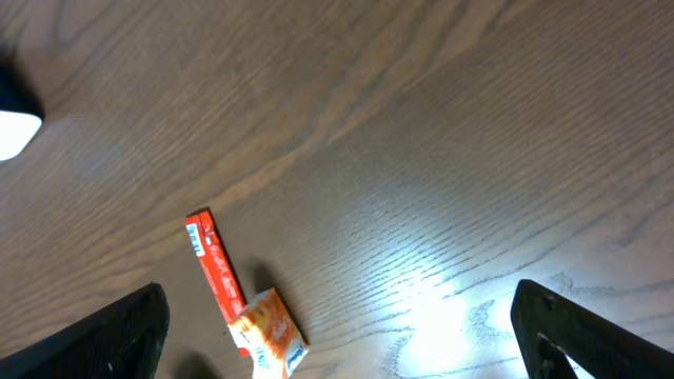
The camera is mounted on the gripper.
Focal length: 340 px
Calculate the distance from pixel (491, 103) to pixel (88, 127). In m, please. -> 0.391 meters
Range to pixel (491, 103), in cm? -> 24.6 centimeters
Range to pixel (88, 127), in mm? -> 360 millimeters
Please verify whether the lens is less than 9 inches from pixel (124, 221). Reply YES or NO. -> NO
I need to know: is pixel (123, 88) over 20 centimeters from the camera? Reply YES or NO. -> YES
